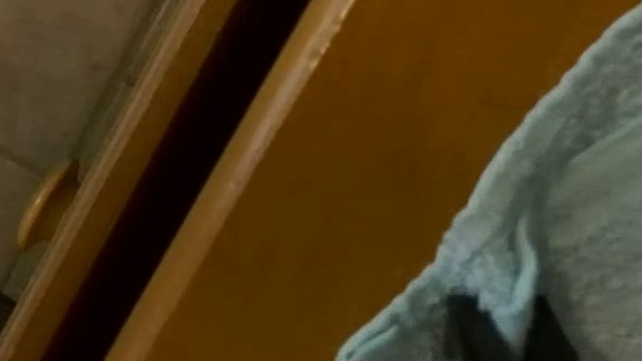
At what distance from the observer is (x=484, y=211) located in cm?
15.2

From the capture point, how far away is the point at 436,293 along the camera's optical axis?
0.158 meters

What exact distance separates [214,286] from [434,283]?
0.155 ft

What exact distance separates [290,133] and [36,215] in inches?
8.10

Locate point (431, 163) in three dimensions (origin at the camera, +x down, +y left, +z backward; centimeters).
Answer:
(-0.3, -2.3, -16.9)

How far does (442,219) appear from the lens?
0.562ft

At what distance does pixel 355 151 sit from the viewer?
0.169 meters

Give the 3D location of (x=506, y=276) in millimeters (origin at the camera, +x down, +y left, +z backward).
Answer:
(18, -35, -153)

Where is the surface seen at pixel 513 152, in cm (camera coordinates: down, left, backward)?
(-0.5, -3.6, -15.1)

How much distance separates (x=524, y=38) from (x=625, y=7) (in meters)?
0.021

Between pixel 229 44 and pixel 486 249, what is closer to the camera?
pixel 486 249

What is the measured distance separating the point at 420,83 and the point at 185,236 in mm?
60

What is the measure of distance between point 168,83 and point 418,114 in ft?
0.422

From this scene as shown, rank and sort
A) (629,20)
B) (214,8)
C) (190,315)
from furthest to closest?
(214,8) → (190,315) → (629,20)

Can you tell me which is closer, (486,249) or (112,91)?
(486,249)

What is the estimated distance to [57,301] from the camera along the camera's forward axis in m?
0.285

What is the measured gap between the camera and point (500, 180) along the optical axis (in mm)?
151

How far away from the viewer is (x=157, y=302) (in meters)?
0.177

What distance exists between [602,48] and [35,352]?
0.728 ft

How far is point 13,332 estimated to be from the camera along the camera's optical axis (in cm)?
30.0

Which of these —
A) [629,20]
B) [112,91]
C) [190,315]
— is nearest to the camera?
[629,20]

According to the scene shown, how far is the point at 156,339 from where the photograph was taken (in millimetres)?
175
